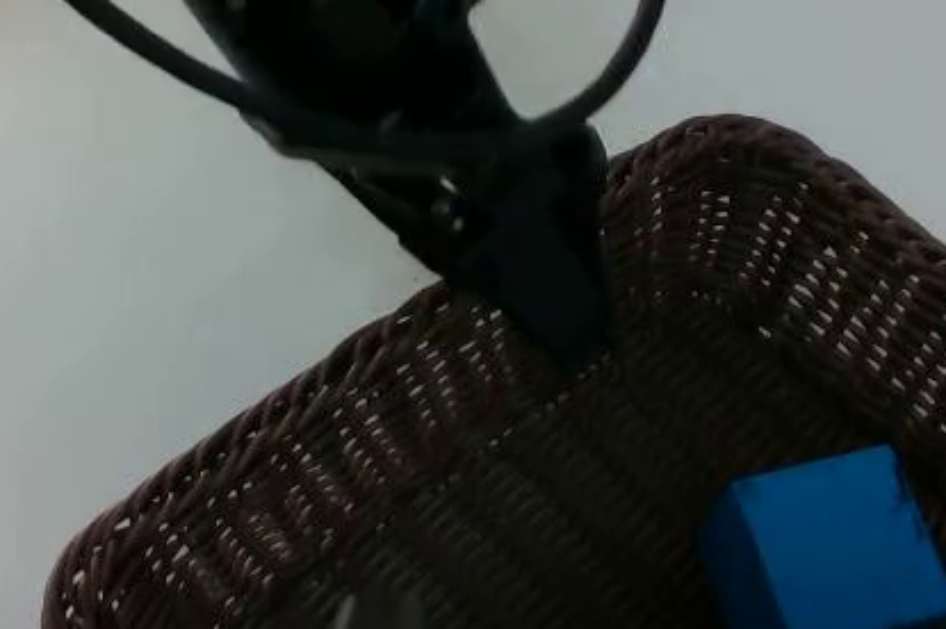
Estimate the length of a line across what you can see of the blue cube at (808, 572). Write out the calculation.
Physical size ≈ 6.6 cm
Edge pixels: (720, 603), (926, 531)
Apparent size = √((926 − 720)² + (603 − 531)²) = 218 px
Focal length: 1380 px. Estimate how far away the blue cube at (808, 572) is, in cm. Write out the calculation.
Depth = focal length × physical size ÷ apparent size = 1380 × 6.6 ÷ 218 = 41.8 cm
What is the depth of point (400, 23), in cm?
32.4
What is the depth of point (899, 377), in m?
0.46
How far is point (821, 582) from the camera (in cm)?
39.1
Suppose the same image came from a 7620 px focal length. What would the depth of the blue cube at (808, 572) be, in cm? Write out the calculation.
Depth = focal length × physical size ÷ apparent size = 7620 × 6.6 ÷ 218 = 230.7 cm
